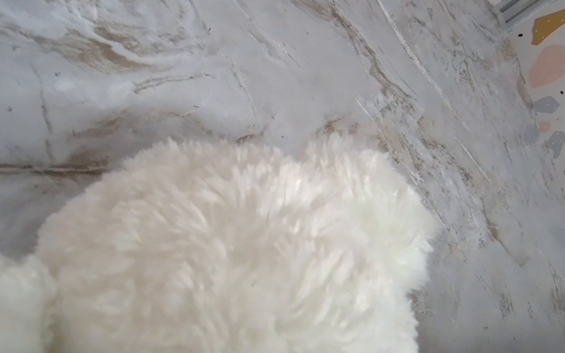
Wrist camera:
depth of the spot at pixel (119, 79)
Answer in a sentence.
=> The distance from the camera to the spot at pixel (119, 79) is 19 cm.
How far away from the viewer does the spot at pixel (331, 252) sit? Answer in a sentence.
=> From the lens, the spot at pixel (331, 252) is about 9 cm away.
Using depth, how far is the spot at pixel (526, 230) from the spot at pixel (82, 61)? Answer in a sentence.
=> The distance from the spot at pixel (526, 230) to the spot at pixel (82, 61) is 49 cm.
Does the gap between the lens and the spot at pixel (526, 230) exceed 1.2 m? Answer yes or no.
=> no
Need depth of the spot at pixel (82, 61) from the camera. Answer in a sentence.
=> In this image, the depth of the spot at pixel (82, 61) is roughly 18 cm.
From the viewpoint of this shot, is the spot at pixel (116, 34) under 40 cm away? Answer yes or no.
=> yes
